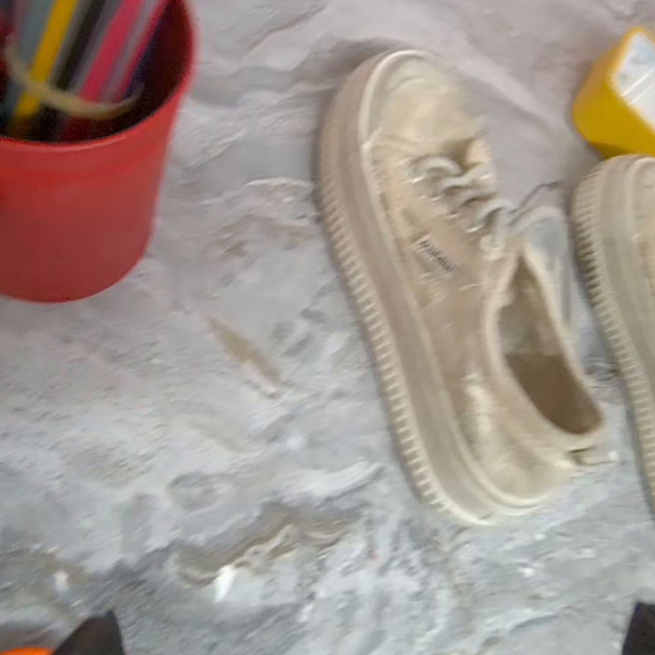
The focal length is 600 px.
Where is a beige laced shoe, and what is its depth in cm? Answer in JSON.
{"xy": [494, 414], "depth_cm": 25.9}
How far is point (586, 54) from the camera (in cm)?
49.4
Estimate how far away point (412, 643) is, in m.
0.273
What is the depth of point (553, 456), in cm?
24.8
